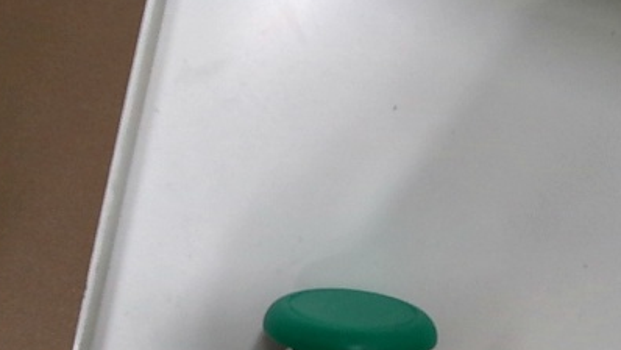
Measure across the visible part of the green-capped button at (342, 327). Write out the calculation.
Physical size: about 3.8 cm
Edge pixels: (264, 327), (434, 327)
Size in the image = 434 - 264 = 170 px
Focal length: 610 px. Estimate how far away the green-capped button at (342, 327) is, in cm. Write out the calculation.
Depth = focal length * physical size / size in the image = 610 * 3.8 / 170 = 13.6 cm
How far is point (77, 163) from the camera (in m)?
0.216
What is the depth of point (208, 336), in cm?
15.4
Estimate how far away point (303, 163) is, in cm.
15.5
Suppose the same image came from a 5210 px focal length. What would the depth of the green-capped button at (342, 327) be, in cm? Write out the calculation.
Depth = focal length * physical size / size in the image = 5210 * 3.8 / 170 = 116.5 cm
